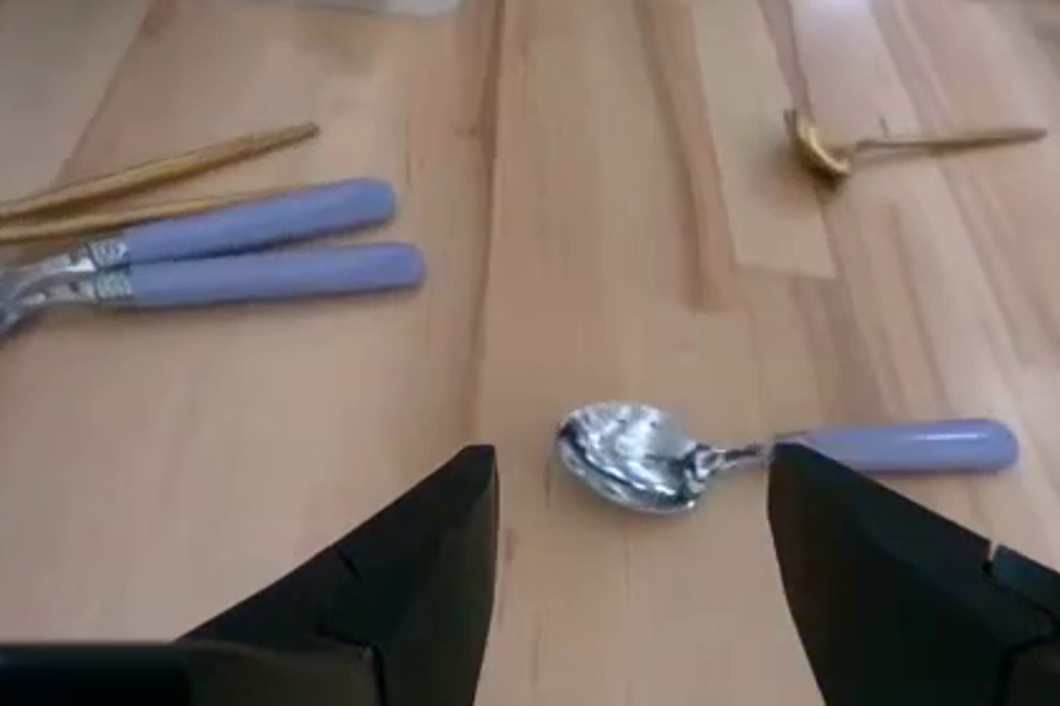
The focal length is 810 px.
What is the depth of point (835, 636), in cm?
8.7
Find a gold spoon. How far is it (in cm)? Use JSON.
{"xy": [830, 157], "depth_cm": 34.0}
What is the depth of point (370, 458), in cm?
22.3
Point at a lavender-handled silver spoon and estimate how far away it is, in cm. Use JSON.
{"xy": [629, 450], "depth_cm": 23.0}
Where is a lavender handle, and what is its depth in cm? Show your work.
Location: (350, 204)
Endpoints: (127, 251), (392, 195)
Size in pixels = sqrt((392 - 127)^2 + (251 - 195)^2) = 271 px
Actual size ≈ 8.3 cm
Depth = focal length * actual size / size in pixels = 810 * 8.3 / 271 = 24.8 cm
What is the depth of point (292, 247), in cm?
26.4
